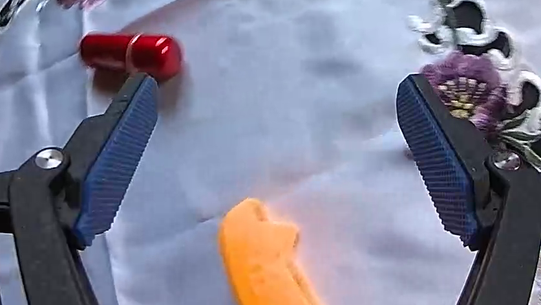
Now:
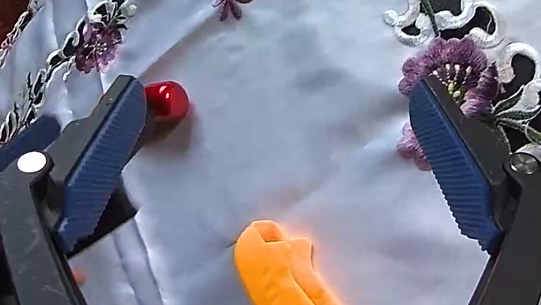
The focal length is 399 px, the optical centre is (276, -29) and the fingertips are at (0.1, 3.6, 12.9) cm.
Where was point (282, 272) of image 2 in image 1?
[273, 256]
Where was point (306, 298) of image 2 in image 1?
[295, 286]
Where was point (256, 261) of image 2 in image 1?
[245, 241]
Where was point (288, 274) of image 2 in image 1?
[280, 258]
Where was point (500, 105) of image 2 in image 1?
[506, 124]
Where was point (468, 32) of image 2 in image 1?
[487, 52]
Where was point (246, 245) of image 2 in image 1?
[236, 223]
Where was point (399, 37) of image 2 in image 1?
[419, 43]
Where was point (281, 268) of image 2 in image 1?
[273, 252]
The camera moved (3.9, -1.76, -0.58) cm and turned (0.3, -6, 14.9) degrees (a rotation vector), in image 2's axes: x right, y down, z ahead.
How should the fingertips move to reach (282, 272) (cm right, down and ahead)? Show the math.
Match in image 1: (273, 256)
Lens distortion: too large to triangulate
Depth ≈ 13.2 cm
Right of the camera ≈ 0.2 cm
Down from the camera ≈ 12.6 cm
From the fingertips = (right, down, depth) - fingertips = (0.2, 12.6, 13.2) - (0.1, 3.6, 12.9) = (0.1, 9.0, 0.3) cm
Between the fingers? no
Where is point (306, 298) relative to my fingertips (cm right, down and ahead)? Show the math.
Match in image 1: (295, 286)
Lens distortion: too large to triangulate
Depth ≈ 12.2 cm
Right of the camera ≈ 1.2 cm
Down from the camera ≈ 13.4 cm
From the fingertips = (right, down, depth) - fingertips = (1.2, 13.4, 12.2) - (0.1, 3.6, 12.9) = (1.1, 9.8, -0.7) cm
Between the fingers? no
